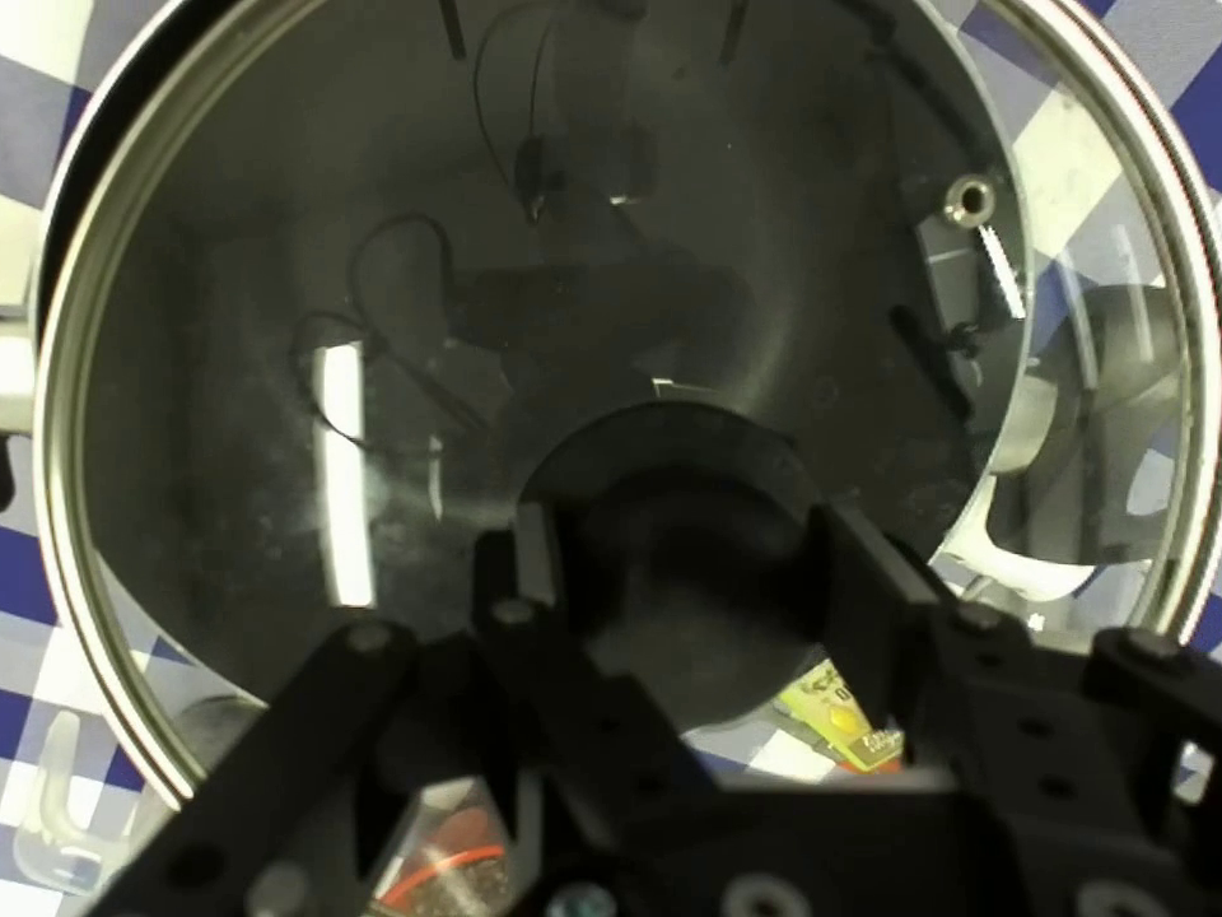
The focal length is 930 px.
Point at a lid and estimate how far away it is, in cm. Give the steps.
Pixel: (828, 218)
Endpoints: (42, 426), (1211, 235)
Span in pixels = √((1211 - 42)² + (426 - 235)²) = 1185 px
Real span ≈ 23.2 cm
Distance from the camera = focal length · real span / span in pixels = 930 · 23.2 / 1185 = 18.2 cm
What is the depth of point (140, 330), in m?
0.188
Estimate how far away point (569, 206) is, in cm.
18.4
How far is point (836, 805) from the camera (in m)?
0.096
